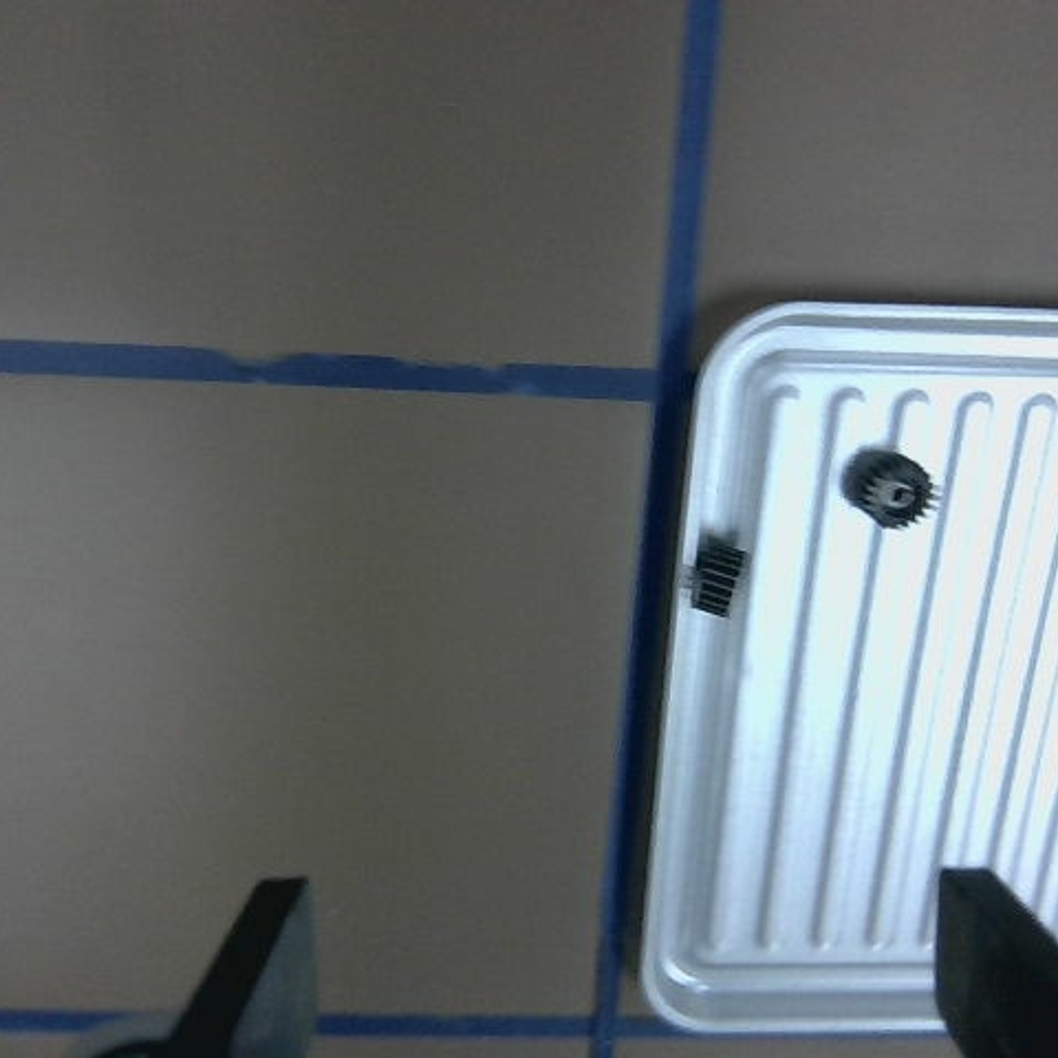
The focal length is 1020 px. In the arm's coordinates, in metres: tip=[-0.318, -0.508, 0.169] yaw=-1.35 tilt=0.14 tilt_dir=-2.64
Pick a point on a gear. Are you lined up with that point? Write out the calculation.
Gear: pixel (882, 483)
Going straight down, the gripper lands at: (561, 584)
Offset right in the image: about 0.098 m
Offset up in the image: about 0.033 m
Image right, in the arm's axes = (cos(yaw), sin(yaw)) = (cos(-1.35), sin(-1.35)) = (0.219, -0.976)
Image up, in the arm's axes = (-sin(yaw), cos(yaw)) = (0.976, 0.219)
Move = offset right * image right + offset up * image up = 0.098 * (0.219, -0.976) + 0.033 * (0.976, 0.219) = (0.054, -0.088) m
Goal = tip + move = (-0.318, -0.508) + (0.054, -0.088) = (-0.264, -0.596) m
Distance to move = sqrt(0.054^2 + (-0.088)^2) = 0.103 m
Lined up (within 0.02 m)? 0.103 >= 0.02, so no
